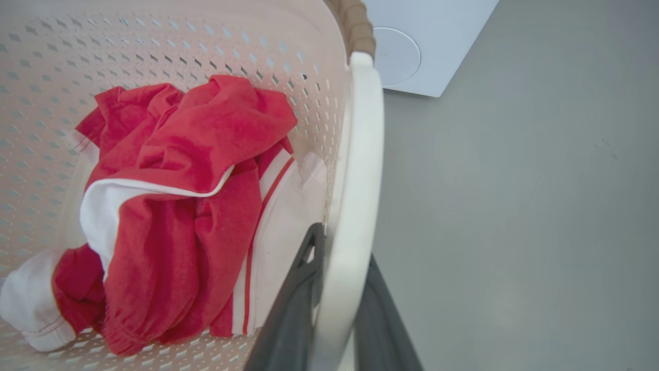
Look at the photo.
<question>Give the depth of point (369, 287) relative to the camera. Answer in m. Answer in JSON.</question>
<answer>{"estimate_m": 0.064}</answer>
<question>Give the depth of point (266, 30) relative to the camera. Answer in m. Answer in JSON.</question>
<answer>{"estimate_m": 0.144}</answer>
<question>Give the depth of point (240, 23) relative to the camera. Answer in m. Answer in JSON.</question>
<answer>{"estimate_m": 0.145}</answer>
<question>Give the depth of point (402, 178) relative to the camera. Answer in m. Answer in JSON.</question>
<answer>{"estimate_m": 0.233}</answer>
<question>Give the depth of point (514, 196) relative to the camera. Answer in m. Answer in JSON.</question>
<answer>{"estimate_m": 0.219}</answer>
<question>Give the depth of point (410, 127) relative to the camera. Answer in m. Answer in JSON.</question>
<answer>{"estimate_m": 0.241}</answer>
